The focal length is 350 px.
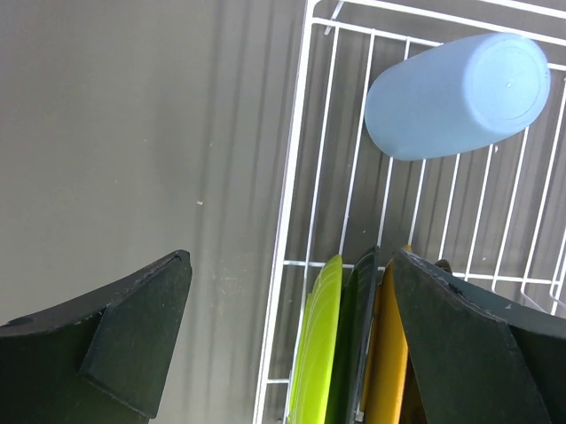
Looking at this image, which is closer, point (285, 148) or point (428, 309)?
point (428, 309)

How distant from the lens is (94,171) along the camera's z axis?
0.909 feet

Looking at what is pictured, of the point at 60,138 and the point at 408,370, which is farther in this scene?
the point at 60,138

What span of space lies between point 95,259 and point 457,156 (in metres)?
0.331

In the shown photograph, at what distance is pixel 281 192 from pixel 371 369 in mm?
156

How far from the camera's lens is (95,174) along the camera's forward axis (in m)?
0.277

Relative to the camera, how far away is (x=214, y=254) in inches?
11.83

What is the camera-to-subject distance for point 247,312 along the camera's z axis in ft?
1.026

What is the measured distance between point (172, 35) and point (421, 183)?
0.246 metres

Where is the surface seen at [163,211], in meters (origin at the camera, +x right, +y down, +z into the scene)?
(-0.099, 0.000, 0.289)

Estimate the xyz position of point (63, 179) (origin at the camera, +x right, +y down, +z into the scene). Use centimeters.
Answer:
(-17.4, -2.6, 27.5)

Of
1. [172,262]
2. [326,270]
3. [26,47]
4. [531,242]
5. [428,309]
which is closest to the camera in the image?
[428,309]

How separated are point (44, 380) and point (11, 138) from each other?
10.79 inches

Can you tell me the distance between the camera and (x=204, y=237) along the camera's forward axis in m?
0.297

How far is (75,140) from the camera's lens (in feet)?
0.891

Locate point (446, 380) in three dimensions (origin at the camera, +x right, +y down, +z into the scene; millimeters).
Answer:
(46, 47, 95)

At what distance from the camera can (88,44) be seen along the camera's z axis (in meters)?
0.262

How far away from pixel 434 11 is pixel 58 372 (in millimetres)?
351

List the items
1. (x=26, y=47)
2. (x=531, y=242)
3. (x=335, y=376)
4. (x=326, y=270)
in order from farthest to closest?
(x=531, y=242) > (x=26, y=47) > (x=326, y=270) > (x=335, y=376)

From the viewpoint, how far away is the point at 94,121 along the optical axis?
27.1cm

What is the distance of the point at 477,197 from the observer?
0.327 meters

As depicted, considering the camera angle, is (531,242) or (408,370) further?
(531,242)

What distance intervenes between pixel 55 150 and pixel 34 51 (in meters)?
0.073
